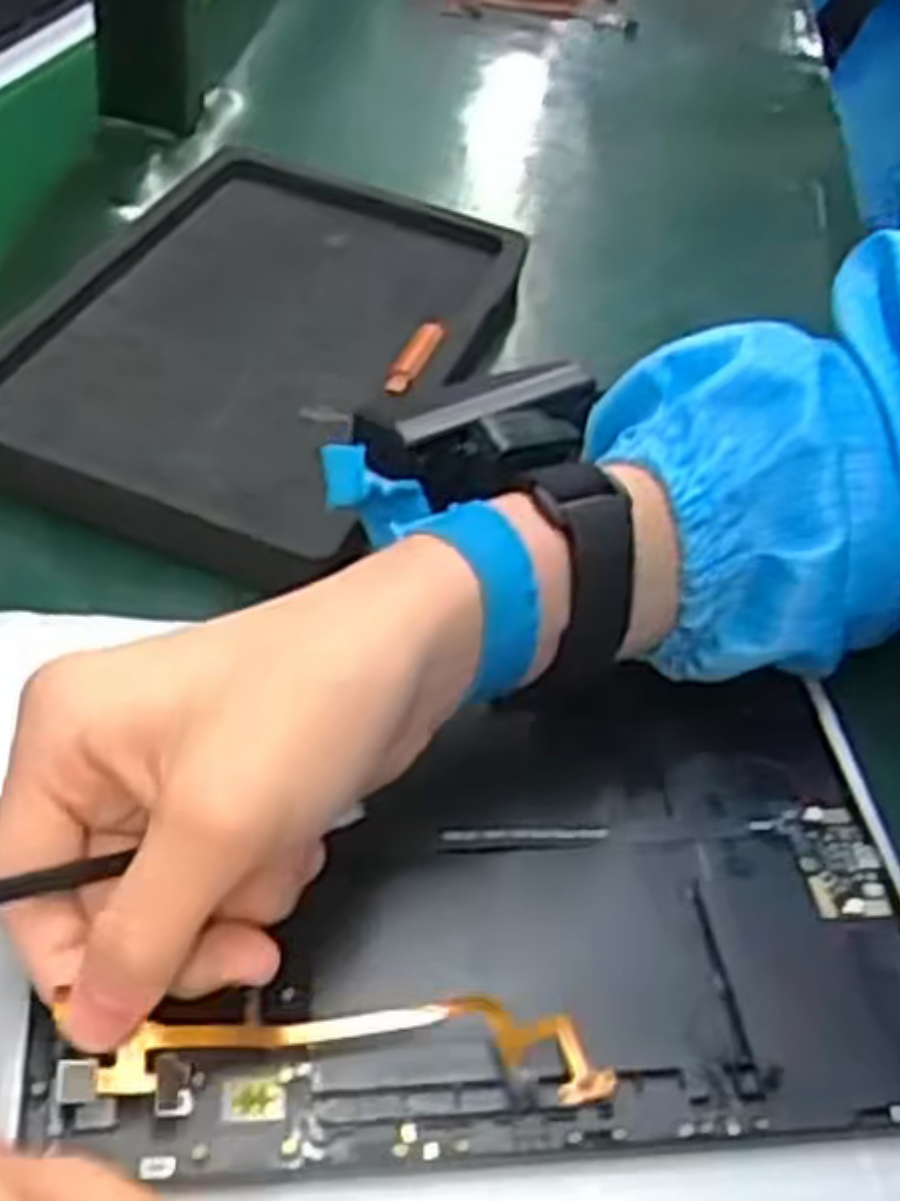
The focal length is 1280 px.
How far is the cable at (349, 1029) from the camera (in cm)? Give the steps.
Endpoints: (97, 1067), (616, 1080)
Physical span ≈ 12.5 cm
Span in the image = sqrt((616 - 97)^2 + (1080 - 1067)^2) = 519 px
Distance = focal length * physical span / span in the image = 1280 * 12.5 / 519 = 30.8 cm
